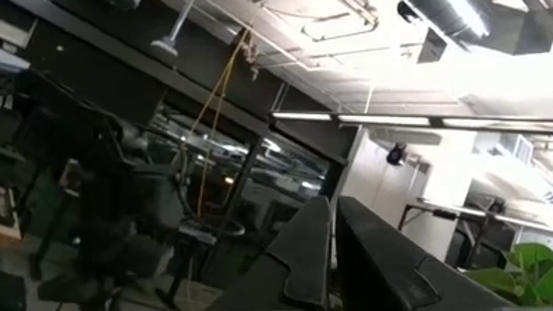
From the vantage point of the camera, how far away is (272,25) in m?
3.96

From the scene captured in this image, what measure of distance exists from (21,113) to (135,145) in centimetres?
24.4

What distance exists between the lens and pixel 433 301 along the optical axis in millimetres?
60

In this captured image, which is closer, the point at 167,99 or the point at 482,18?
the point at 482,18

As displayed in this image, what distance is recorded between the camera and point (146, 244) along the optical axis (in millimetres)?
573

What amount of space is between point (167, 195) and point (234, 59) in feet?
13.84

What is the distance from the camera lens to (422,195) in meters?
4.64

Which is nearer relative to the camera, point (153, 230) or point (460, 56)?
point (153, 230)

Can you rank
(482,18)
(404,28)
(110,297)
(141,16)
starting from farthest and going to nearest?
(141,16) → (404,28) → (482,18) → (110,297)

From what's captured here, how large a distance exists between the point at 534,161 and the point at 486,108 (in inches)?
31.02

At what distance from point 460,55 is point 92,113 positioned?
2290mm

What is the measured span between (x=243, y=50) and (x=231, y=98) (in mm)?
505

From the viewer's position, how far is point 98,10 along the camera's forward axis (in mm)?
4126

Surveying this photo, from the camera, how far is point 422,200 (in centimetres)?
463.1

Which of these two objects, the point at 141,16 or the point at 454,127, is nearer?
the point at 454,127

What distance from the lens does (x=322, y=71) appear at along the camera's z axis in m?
4.30

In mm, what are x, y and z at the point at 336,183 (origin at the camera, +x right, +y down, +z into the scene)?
(652, 298, 4928)

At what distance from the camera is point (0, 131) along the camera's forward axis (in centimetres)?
68.2

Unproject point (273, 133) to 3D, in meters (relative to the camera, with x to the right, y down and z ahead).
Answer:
(-0.022, -0.232, 4.735)

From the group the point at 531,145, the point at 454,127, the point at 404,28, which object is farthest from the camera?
the point at 531,145

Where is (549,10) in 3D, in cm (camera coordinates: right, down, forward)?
(140.1, -74.3, 224.2)

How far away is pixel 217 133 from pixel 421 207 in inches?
84.80

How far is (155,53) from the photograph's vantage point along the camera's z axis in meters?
4.34
